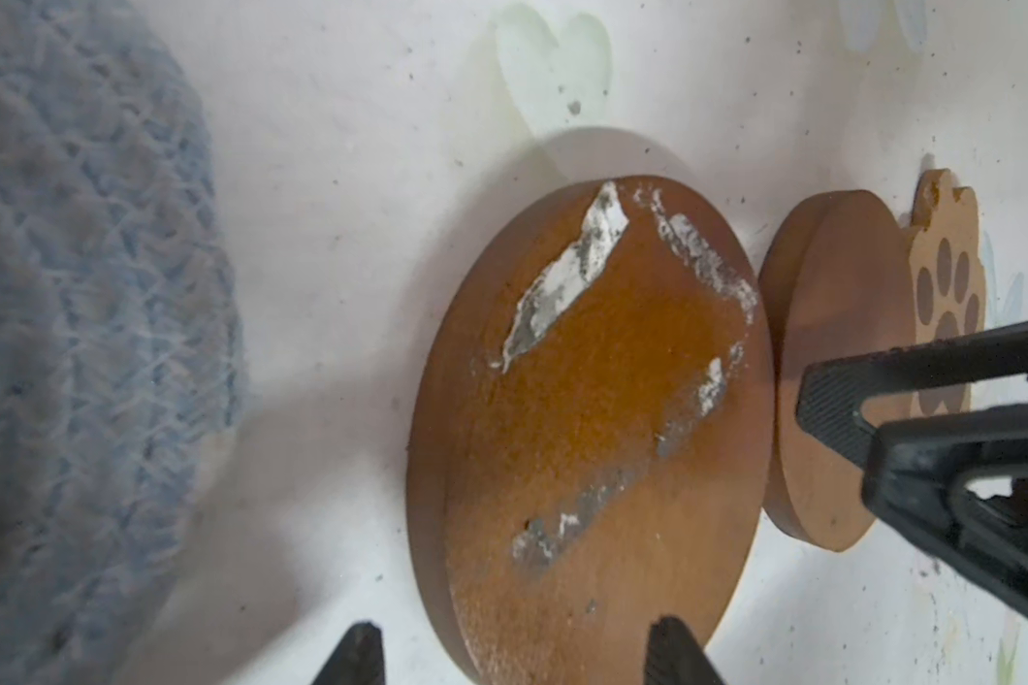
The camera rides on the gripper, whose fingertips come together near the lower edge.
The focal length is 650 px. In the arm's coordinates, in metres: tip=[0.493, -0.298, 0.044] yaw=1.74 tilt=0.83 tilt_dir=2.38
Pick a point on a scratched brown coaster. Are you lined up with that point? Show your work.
Scratched brown coaster: pixel (589, 455)
Going straight down, the gripper lands at: (436, 618)
Gap right in the image: about 0.034 m
Gap up in the image: about 0.021 m
Image right, in the arm's axes = (cos(yaw), sin(yaw)) = (cos(1.74), sin(1.74)) = (-0.168, 0.986)
Image up, in the arm's axes = (-sin(yaw), cos(yaw)) = (-0.986, -0.168)
Move = gap right * image right + gap up * image up = 0.034 * (-0.168, 0.986) + 0.021 * (-0.986, -0.168) = (-0.026, 0.030) m
New position = tip + move = (0.493, -0.298) + (-0.026, 0.030) = (0.467, -0.268) m
Length of the move = sqrt((-0.026)^2 + 0.030^2) = 0.040 m
Lined up (within 0.02 m)? 0.040 >= 0.02, so no
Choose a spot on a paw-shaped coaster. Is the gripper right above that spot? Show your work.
Paw-shaped coaster: pixel (946, 274)
Going straight down, the gripper lands at: (436, 618)
Gap right in the image: about 0.269 m
Gap up in the image: about 0.055 m
Image right, in the arm's axes = (cos(yaw), sin(yaw)) = (cos(1.74), sin(1.74)) = (-0.168, 0.986)
Image up, in the arm's axes = (-sin(yaw), cos(yaw)) = (-0.986, -0.168)
Move = gap right * image right + gap up * image up = 0.269 * (-0.168, 0.986) + 0.055 * (-0.986, -0.168) = (-0.099, 0.256) m
New position = tip + move = (0.493, -0.298) + (-0.099, 0.256) = (0.394, -0.042) m
Length of the move = sqrt((-0.099)^2 + 0.256^2) = 0.274 m
Lined up (within 0.02 m)? 0.274 >= 0.02, so no
